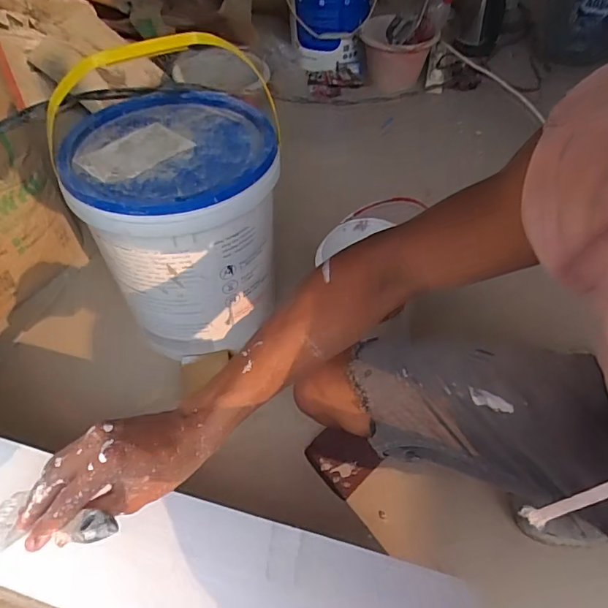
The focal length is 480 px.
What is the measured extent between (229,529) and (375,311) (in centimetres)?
27.3

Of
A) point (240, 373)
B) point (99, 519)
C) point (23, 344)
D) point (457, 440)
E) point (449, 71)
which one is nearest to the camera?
point (99, 519)

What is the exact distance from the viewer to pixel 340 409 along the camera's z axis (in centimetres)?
59.7

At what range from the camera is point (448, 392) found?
0.535m

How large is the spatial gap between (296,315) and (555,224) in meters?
0.239

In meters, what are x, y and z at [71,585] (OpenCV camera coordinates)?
(-0.229, 0.278, 0.469)

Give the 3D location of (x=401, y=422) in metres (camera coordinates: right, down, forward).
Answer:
(0.114, 0.139, 0.557)

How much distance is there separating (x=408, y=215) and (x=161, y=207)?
0.451m

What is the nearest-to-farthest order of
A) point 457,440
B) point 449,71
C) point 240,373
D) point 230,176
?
point 240,373 < point 457,440 < point 230,176 < point 449,71

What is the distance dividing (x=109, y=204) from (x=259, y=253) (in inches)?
9.33

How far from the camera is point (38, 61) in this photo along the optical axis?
1.255m

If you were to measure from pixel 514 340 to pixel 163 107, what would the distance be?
63.5 centimetres

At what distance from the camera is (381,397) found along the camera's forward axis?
0.566m

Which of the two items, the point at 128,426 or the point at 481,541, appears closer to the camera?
the point at 128,426

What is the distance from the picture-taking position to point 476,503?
0.696 m

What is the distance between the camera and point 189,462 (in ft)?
1.344

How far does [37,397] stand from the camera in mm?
812

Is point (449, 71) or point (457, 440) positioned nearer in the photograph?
point (457, 440)

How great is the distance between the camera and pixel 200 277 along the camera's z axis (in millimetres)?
703

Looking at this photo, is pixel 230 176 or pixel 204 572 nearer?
pixel 204 572

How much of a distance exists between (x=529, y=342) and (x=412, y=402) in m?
0.175

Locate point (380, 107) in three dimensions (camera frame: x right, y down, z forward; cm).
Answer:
(21.3, -54.8, 133.0)

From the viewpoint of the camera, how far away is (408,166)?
1.366 meters
